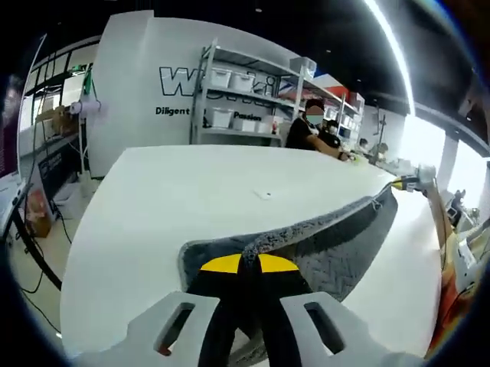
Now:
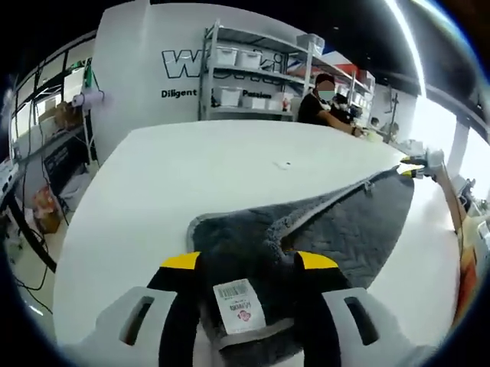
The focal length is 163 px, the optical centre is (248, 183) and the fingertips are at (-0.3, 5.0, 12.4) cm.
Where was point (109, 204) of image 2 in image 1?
[110, 224]
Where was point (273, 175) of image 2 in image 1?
[255, 204]
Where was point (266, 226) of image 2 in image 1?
[243, 250]
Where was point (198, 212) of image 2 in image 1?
[187, 239]
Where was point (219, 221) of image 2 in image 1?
[204, 246]
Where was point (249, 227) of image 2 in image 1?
[229, 252]
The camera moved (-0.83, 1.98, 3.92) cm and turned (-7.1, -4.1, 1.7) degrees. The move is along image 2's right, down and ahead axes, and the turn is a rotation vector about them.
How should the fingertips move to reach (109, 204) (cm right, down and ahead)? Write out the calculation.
Same point in image 1: (110, 224)
Lens distortion: too large to triangulate
Depth by eye: about 20.1 cm
Right of the camera: about -23.8 cm
Down from the camera: about 3.6 cm
From the fingertips = (right, down, depth) - fingertips = (-23.8, 3.6, 20.1) - (-0.3, 5.0, 12.4) = (-23.5, -1.4, 7.7) cm
Between the fingers? no
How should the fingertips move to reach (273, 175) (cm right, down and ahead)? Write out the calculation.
Same point in image 1: (255, 204)
Lens distortion: small
With the camera's turn undone = (255, 204) rotated by (7.1, 4.1, -1.7) degrees = (267, 183)
Parallax in y = 183 - 175 = 8 px, too small to triangulate
Depth by eye: about 34.1 cm
Right of the camera: about 5.4 cm
Down from the camera: about -1.7 cm
From the fingertips = (right, down, depth) - fingertips = (5.4, -1.7, 34.1) - (-0.3, 5.0, 12.4) = (5.7, -6.7, 21.7) cm
Between the fingers? no
